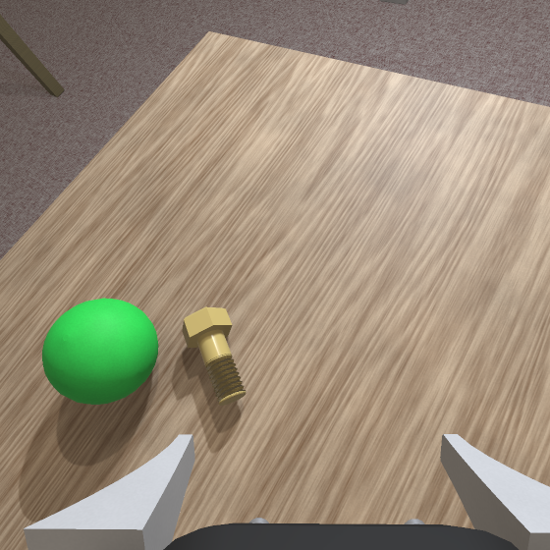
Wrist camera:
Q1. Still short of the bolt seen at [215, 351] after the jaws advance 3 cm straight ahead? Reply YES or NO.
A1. YES.

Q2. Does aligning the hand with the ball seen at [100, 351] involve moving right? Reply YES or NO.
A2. NO.

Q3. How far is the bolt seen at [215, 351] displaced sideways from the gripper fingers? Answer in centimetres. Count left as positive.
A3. 4.9

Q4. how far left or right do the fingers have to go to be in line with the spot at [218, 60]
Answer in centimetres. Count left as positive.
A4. 7.5

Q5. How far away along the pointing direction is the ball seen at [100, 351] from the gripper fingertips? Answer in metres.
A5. 0.038

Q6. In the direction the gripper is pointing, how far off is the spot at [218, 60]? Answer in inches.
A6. 9.5

